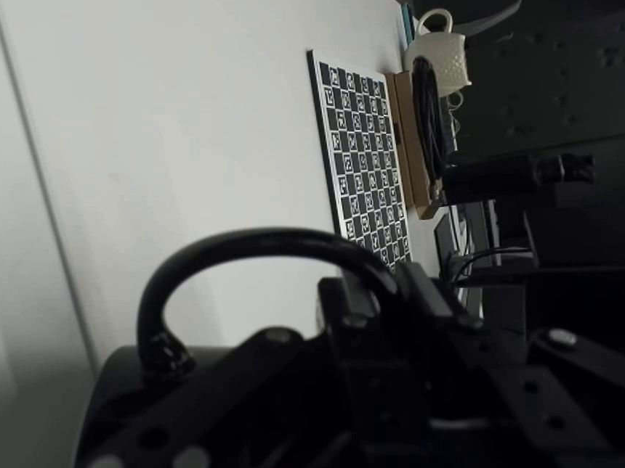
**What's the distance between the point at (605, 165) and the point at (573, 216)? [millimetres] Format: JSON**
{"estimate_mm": 3235}

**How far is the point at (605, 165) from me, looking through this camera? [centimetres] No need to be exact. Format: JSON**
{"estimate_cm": 387}

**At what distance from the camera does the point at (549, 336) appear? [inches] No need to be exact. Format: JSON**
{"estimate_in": 5}

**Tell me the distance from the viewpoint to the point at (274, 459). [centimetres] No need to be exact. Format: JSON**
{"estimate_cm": 12}

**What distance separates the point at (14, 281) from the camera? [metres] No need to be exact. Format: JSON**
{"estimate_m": 0.16}

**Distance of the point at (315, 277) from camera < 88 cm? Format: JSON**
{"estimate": true}

